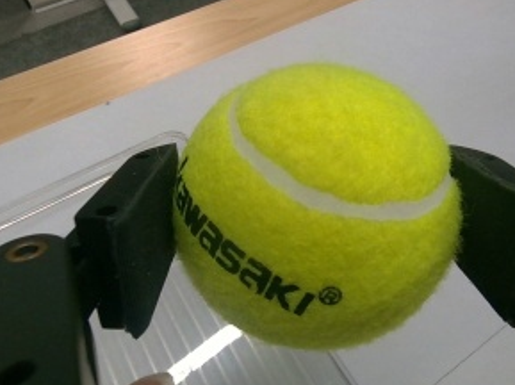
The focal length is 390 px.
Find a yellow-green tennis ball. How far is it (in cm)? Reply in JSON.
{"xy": [318, 207], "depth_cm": 7.9}
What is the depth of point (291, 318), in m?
0.084
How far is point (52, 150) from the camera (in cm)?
28.4
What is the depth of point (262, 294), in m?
0.083
